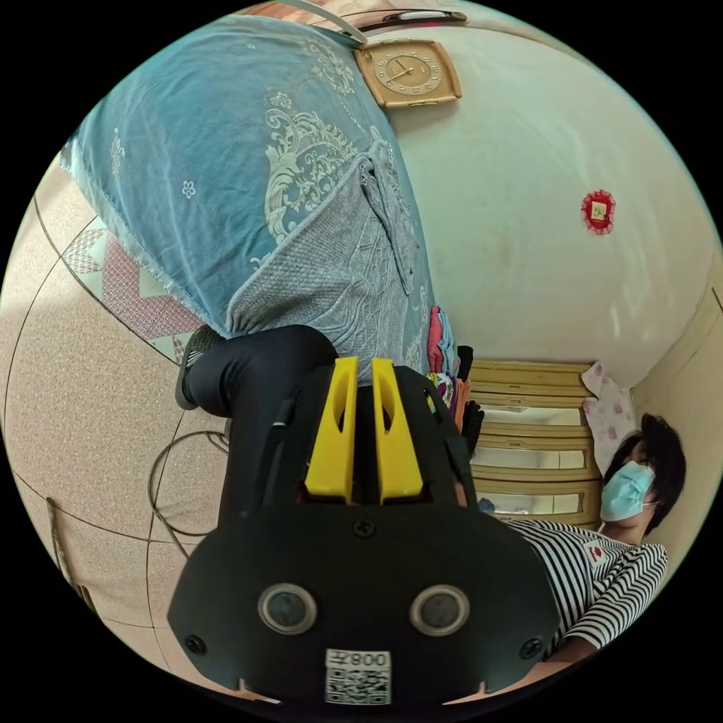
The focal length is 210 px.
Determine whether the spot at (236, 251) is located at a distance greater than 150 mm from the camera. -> Yes
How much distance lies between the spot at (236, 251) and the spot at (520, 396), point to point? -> 2179 mm
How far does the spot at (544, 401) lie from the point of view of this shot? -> 1508 mm
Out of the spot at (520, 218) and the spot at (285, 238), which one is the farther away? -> The spot at (520, 218)
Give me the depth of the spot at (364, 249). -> 422 mm
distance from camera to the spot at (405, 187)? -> 748 mm
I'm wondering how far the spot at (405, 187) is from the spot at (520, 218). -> 684 mm
